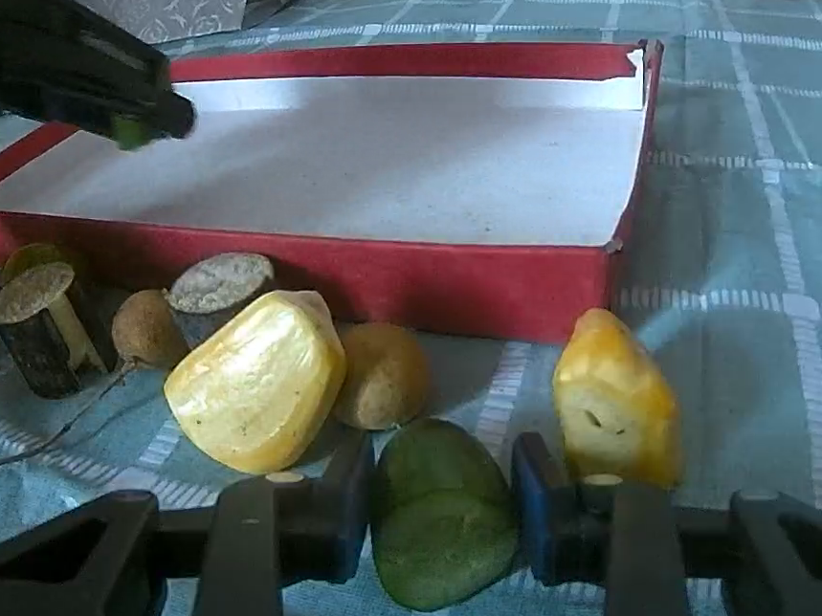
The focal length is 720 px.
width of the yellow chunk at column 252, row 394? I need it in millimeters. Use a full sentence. The real width of the yellow chunk at column 252, row 394 is roughly 36 mm.
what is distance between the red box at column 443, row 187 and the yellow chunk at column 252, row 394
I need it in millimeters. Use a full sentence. The distance separating the red box at column 443, row 187 and the yellow chunk at column 252, row 394 is roughly 154 mm.
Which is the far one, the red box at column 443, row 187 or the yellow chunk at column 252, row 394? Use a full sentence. Between the red box at column 443, row 187 and the yellow chunk at column 252, row 394, the greater distance from the camera belongs to the red box.
